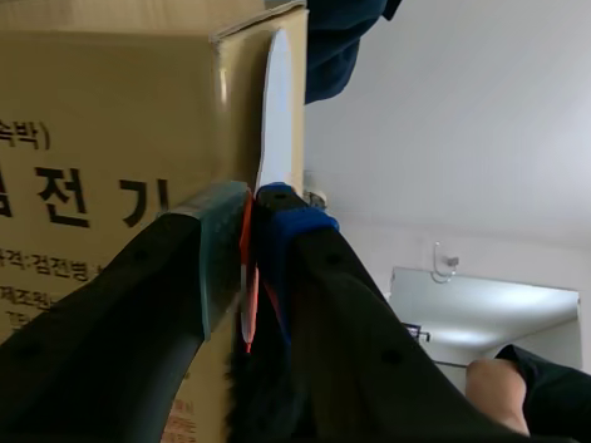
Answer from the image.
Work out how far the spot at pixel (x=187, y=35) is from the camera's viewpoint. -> It's roughly 12.0 cm from the lens.
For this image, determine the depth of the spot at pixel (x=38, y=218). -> The camera is 15.8 cm from the spot at pixel (x=38, y=218).
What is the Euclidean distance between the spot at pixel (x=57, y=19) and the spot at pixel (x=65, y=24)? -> Best guess: 1.1 cm.
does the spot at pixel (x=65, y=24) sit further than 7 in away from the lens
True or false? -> False
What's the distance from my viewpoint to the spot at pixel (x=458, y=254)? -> Maybe 267.1 cm.
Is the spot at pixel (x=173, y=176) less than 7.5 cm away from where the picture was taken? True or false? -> False
